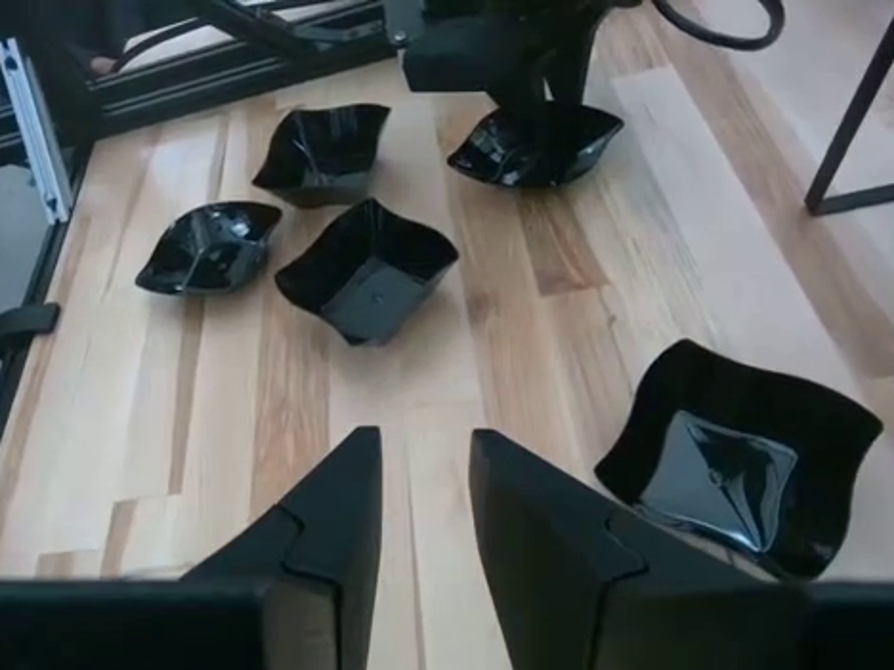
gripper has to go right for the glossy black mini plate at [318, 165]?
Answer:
No.
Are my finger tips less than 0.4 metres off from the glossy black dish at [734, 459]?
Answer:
Yes.
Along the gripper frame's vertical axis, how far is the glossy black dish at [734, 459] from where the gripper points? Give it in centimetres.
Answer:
Down 9.4 centimetres.
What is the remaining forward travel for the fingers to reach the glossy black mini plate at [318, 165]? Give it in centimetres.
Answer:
Approx. 37.8 centimetres.
